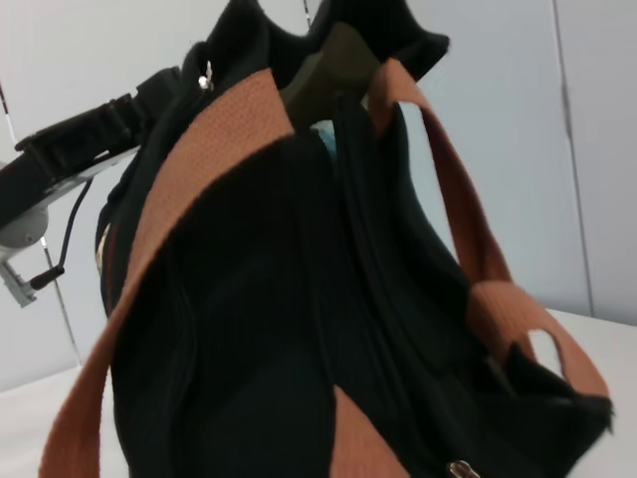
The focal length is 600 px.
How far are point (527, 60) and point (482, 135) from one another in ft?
0.320

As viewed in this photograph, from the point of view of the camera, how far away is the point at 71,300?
2.376 feet

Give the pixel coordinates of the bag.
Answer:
[239, 330]

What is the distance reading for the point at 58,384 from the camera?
0.681 meters

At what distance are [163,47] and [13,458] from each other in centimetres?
48.3

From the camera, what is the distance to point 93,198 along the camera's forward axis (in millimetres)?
722

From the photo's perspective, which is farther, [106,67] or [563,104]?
[106,67]

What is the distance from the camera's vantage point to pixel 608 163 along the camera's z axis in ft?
1.690

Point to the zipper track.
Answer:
(354, 229)

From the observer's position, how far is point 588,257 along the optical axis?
22.52 inches

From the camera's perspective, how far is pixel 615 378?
18.37 inches

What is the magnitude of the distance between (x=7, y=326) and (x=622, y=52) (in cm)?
67.4

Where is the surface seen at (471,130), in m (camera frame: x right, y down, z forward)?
(0.153, -0.115, 0.634)

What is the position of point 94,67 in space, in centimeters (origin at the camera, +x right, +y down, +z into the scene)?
(-27.0, -20.2, 71.1)

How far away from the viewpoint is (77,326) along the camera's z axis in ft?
2.395

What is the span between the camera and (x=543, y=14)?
51.4cm

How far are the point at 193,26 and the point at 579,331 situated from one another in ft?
1.856

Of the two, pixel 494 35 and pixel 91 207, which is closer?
pixel 494 35

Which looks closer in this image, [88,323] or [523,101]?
[523,101]
